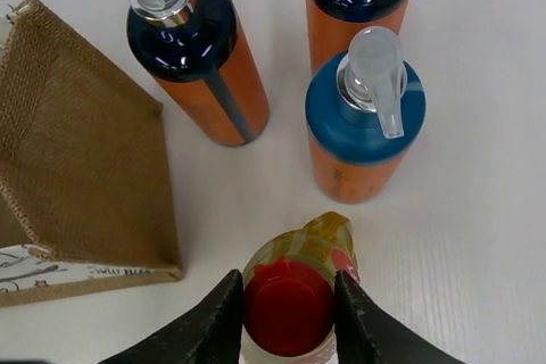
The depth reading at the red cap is 130 mm.
